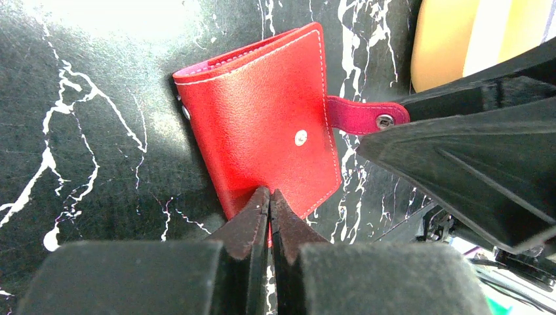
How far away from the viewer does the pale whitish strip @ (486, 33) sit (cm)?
27.3 centimetres.
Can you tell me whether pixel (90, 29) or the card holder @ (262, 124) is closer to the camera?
Pixel (90, 29).
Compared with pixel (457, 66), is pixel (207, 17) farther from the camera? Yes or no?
No.
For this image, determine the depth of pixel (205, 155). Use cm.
12.8 centimetres.
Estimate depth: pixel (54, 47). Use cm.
9.1 centimetres.
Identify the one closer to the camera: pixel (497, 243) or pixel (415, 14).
Pixel (497, 243).
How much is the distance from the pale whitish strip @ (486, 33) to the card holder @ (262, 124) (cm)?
27.9 centimetres.
